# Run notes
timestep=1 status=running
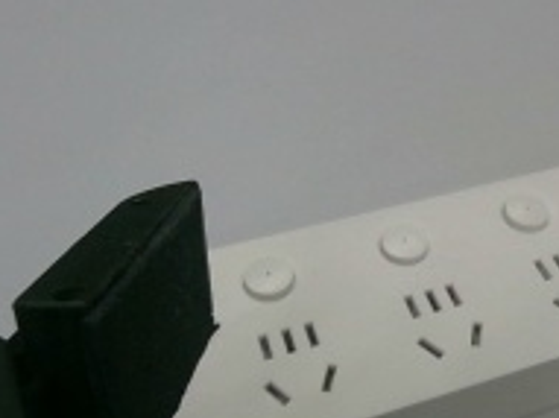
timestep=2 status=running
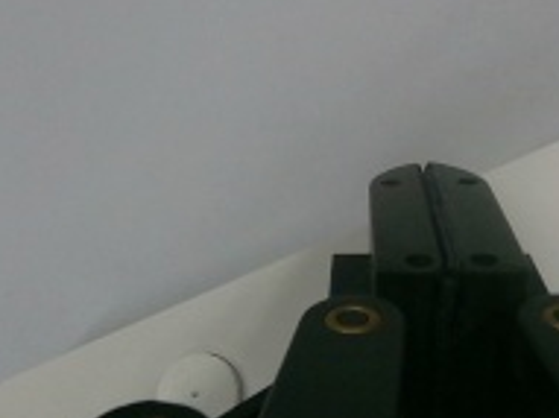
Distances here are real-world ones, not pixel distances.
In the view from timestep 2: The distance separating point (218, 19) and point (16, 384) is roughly 4.1 in.
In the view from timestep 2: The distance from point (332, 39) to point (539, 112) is 2.2 in.
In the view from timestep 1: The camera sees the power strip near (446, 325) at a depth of 6.7 in.
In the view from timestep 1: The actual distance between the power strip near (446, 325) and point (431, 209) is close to 1.8 in.
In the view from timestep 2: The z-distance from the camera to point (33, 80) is 7.2 in.
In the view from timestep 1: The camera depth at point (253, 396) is 6.4 in.
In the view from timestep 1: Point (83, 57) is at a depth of 13.4 in.
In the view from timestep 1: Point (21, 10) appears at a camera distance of 14.9 in.
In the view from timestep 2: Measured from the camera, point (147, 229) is 6.2 in away.
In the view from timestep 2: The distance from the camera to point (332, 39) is 6.5 in.
